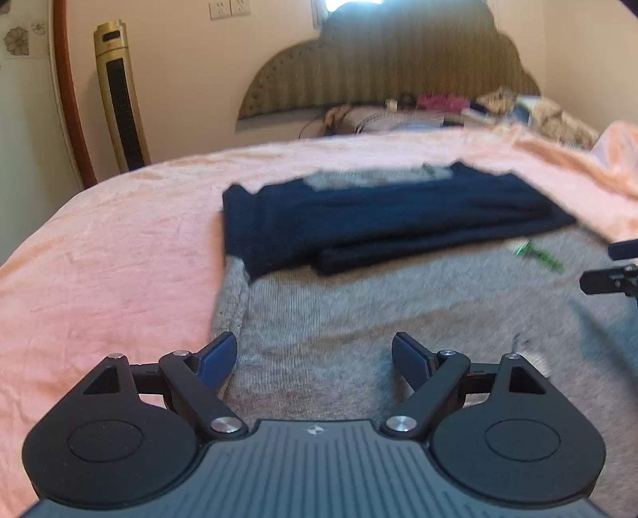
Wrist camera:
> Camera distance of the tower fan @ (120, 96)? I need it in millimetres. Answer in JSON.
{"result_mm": 752}
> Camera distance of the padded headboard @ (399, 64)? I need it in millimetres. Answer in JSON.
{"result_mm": 1144}
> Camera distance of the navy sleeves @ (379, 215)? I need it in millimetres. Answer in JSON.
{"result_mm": 254}
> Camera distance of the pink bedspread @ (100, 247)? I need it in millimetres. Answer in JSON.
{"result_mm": 279}
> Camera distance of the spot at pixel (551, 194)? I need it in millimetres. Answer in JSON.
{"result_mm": 318}
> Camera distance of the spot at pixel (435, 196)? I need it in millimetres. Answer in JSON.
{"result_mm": 287}
